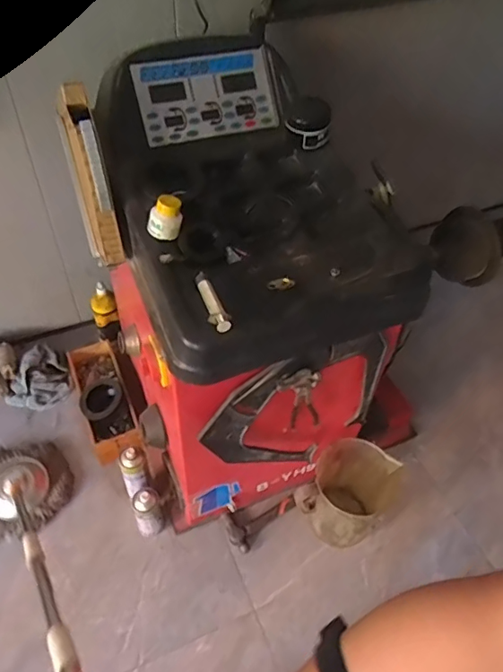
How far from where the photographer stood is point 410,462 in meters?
1.447

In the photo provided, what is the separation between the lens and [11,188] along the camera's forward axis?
132.9 cm

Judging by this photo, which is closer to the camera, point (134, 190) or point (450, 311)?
point (134, 190)

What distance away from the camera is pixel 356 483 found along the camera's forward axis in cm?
135.0

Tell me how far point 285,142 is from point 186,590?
1020 millimetres

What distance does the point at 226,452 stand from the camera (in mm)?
1034

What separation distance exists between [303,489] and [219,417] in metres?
0.354

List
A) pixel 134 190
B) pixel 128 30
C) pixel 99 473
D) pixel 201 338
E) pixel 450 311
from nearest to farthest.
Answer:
pixel 201 338, pixel 134 190, pixel 128 30, pixel 99 473, pixel 450 311

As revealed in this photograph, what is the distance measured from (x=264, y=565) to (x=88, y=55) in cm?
134.6

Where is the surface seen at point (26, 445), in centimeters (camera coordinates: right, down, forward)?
(-59.4, 28.8, 139.2)

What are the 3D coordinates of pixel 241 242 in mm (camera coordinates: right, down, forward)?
(-17, -161, 909)

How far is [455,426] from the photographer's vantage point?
1.600 m

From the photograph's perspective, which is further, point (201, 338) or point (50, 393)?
point (50, 393)

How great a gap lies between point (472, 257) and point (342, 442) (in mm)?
508

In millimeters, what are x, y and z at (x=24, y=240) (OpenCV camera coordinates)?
(-614, -257, 1428)

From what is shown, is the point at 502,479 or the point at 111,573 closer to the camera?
the point at 111,573

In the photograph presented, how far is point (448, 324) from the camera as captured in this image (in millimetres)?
1700

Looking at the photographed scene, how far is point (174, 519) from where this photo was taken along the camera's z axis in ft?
4.314

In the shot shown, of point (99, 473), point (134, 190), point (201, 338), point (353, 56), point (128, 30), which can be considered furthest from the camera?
point (353, 56)

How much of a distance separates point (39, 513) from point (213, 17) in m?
1.220

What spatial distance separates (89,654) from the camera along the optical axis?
1143 mm

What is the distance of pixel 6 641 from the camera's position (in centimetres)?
113.3

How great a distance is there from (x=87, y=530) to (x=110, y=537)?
61 mm
